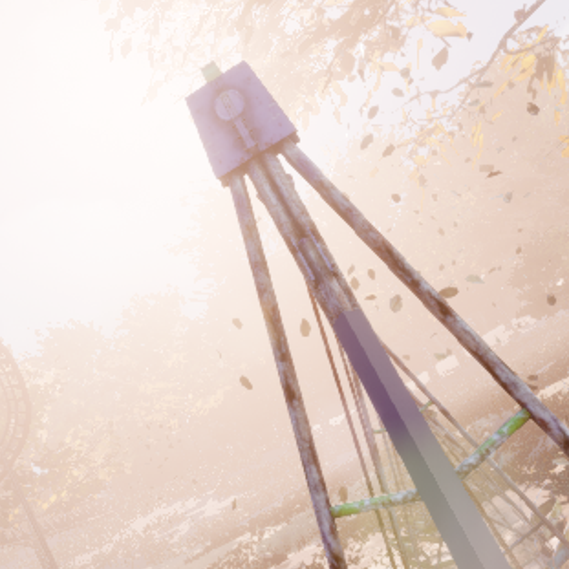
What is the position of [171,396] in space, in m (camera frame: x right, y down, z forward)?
(-14.13, 14.22, 71.61)

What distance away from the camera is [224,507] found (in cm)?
5973

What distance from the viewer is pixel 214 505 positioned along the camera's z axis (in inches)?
2420

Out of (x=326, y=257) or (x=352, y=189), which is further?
(x=352, y=189)

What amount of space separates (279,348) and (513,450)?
80.4ft

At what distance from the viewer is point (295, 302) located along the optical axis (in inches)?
2971

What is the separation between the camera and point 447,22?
20071 mm

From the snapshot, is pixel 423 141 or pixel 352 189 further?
pixel 352 189

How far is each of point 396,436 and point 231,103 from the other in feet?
5.80

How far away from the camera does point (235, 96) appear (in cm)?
288

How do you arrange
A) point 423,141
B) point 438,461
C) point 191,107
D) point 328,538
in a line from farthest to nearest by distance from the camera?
1. point 423,141
2. point 191,107
3. point 328,538
4. point 438,461

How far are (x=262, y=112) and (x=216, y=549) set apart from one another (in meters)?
40.2

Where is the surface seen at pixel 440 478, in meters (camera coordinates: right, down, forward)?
(0.47, 0.59, 1.69)

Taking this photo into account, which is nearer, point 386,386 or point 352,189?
point 386,386

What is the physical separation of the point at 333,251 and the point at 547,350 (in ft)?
113

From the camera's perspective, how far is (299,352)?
74747 millimetres

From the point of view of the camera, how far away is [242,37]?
2618cm

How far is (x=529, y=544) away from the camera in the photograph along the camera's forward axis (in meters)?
13.5

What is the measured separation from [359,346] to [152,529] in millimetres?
65818

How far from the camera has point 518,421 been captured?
2.41 m

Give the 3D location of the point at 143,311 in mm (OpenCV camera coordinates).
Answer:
(-18945, 4215, 79266)

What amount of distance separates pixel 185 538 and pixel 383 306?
38.1m

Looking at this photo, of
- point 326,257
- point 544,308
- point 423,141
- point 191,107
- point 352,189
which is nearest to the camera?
point 326,257
